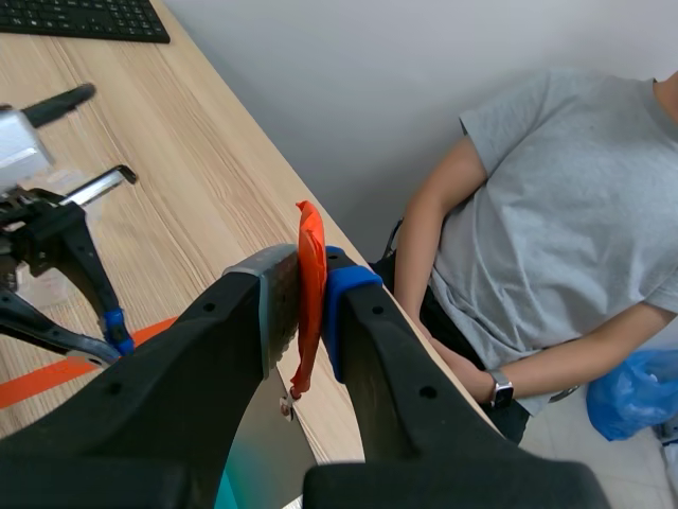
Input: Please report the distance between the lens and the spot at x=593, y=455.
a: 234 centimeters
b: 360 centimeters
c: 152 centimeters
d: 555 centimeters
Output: c
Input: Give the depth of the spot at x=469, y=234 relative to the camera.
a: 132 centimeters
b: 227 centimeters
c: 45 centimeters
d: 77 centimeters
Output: d
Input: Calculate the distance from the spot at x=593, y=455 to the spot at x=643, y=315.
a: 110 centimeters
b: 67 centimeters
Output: a
